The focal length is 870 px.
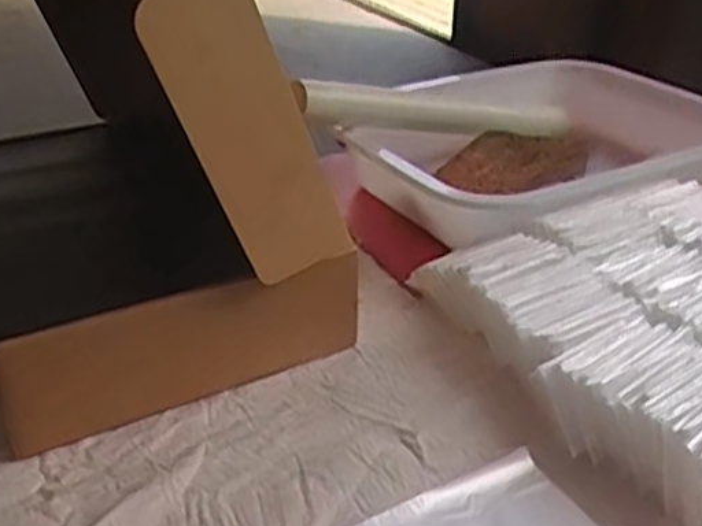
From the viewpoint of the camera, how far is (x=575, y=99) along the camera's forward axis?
3.383ft

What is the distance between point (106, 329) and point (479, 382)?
0.849 feet

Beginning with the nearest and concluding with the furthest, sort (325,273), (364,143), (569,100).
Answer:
(325,273) < (364,143) < (569,100)

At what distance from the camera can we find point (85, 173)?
80.3cm

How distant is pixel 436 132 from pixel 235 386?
0.406 m

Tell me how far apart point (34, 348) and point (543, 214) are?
41.1 cm

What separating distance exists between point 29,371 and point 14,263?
0.587 feet

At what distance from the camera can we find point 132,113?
83.6 cm

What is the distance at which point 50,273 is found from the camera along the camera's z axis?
694 millimetres

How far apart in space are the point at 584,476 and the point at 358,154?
0.452 metres

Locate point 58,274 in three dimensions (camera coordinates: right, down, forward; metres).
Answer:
(-0.238, 0.009, 0.699)

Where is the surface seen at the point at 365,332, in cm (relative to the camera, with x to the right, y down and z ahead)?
(1.1, 5.4, 67.2)

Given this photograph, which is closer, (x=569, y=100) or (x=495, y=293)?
(x=495, y=293)

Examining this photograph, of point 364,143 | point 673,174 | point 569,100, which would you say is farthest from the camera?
point 569,100

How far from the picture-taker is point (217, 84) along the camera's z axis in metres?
0.548

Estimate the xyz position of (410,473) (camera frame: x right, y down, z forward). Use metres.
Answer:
(0.037, 0.132, 0.546)

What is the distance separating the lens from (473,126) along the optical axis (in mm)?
913

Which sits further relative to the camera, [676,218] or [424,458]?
[676,218]

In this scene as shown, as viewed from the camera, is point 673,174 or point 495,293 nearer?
point 495,293

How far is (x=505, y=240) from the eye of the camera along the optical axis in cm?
70.8

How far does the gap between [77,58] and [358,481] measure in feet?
1.546

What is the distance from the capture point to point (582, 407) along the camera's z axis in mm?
547

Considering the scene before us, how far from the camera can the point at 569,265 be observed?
25.56 inches
